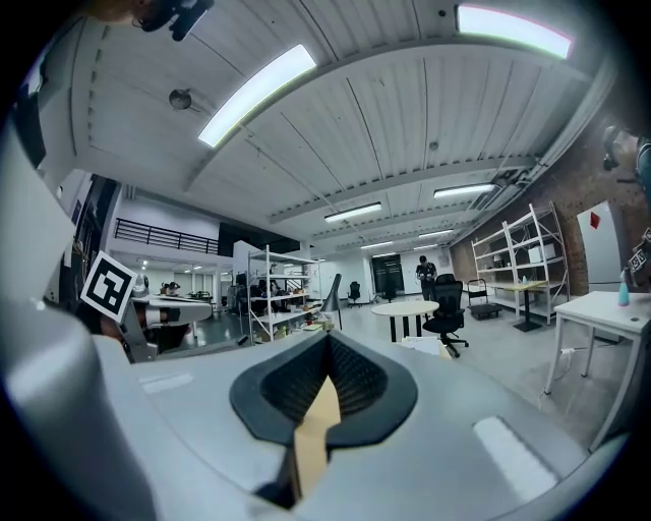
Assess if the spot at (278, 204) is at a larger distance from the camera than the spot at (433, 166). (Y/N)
Y
